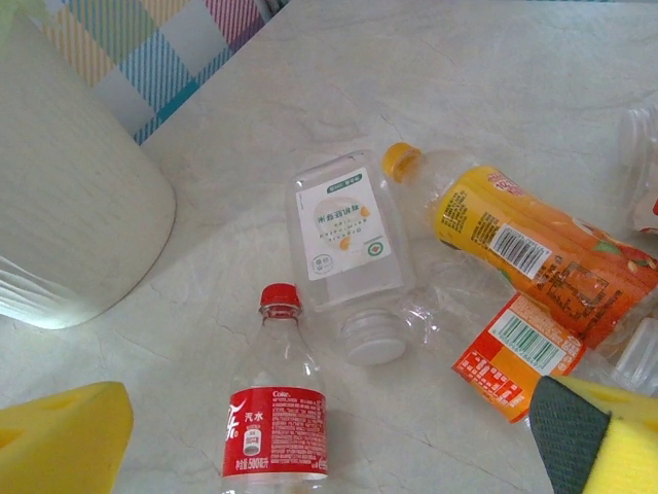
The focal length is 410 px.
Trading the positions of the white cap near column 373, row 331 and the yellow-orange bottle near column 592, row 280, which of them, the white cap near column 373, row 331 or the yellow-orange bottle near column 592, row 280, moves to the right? The white cap
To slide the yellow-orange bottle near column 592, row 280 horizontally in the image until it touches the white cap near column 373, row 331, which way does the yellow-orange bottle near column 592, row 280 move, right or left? Left
